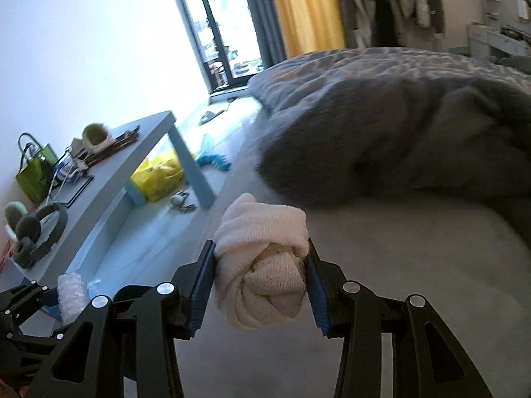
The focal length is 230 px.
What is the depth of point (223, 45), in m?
1.925
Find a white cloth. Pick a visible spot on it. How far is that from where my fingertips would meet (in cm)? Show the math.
Where the fingertips would meet: pixel (260, 249), depth ≈ 12.9 cm
White cloth: pixel (261, 242), depth ≈ 9.5 cm
Forward = object depth - fingertip depth = 9.5 - 12.9 = -3.4 cm
Right of the fingertips ≈ 0.0 cm
Down from the fingertips ≈ -1.3 cm
Straight-line distance = sqrt(forward^2 + right^2 + down^2) = sqrt((-3.4)^2 + 0.0^2 + (-1.3)^2) = 3.6 cm
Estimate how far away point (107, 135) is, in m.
0.616
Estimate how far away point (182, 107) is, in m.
1.805
